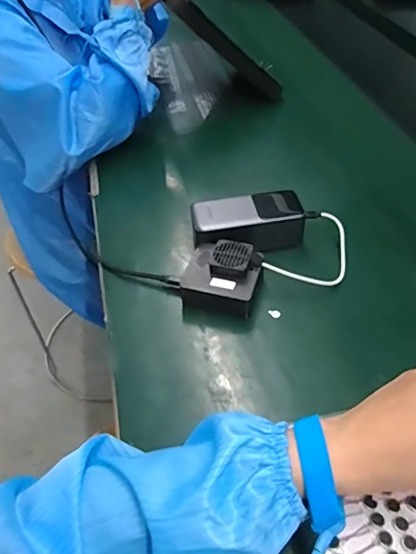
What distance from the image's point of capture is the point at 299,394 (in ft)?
1.39

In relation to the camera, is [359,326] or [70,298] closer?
[359,326]

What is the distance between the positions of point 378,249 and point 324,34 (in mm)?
1628

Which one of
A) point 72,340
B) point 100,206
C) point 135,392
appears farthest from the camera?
point 72,340

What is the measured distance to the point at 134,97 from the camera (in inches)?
26.09

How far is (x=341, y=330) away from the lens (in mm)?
471

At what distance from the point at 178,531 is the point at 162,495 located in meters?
0.03

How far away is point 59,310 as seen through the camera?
1.47 meters

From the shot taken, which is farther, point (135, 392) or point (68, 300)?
point (68, 300)

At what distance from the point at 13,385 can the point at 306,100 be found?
1.16 meters

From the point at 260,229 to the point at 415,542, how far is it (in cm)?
32.9

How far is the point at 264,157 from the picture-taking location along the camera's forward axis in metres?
0.73

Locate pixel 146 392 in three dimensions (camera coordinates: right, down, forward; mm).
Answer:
(-57, 108, 431)

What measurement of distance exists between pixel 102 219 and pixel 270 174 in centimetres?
26.6

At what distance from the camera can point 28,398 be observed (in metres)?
1.36

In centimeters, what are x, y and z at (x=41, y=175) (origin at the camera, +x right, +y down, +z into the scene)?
(-24.8, -15.2, 69.5)

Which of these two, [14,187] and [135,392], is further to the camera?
[14,187]

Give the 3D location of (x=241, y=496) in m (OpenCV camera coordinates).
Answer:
(0.021, 0.136, 0.285)

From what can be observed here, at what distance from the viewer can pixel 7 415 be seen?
1.34m

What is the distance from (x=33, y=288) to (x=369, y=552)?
1364 millimetres

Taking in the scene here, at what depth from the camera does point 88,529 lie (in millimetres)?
307

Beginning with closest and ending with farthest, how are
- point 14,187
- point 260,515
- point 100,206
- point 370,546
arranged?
point 260,515 < point 370,546 < point 100,206 < point 14,187

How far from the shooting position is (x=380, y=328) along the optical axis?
463 mm
